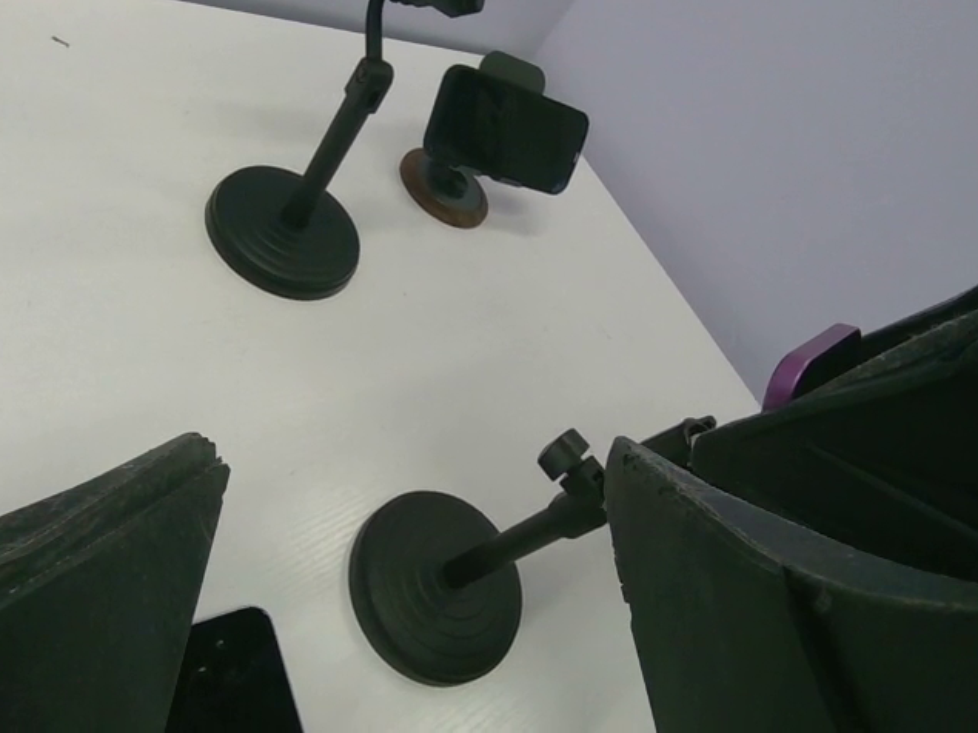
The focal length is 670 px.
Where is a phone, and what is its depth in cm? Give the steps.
Pixel: (505, 133)
Opposite edges: (489, 177), (522, 88)
Apparent size = sqrt((522 - 489)^2 + (177 - 88)^2) = 95 px
True size ≈ 7.3 cm
Distance = focal length * true size / apparent size = 670 * 7.3 / 95 = 51.5 cm
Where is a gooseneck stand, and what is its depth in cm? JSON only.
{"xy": [284, 233], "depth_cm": 46.4}
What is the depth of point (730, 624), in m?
0.083
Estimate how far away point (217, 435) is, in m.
0.377
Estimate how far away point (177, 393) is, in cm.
37.7
